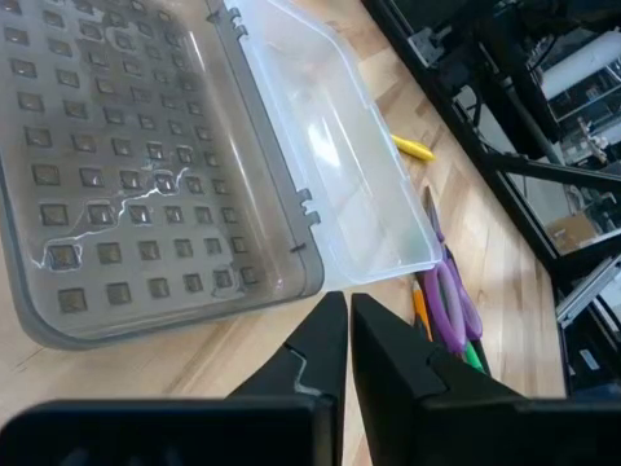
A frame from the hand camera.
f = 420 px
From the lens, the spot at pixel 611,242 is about 634 mm away.
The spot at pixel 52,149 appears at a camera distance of 169 mm.
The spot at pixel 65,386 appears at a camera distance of 138 mm.
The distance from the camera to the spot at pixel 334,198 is 301 mm.
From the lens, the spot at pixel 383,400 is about 74 mm away.
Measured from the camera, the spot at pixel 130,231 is 177 mm away.
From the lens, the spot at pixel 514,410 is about 36 mm away.
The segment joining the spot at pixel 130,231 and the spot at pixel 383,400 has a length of 140 mm.
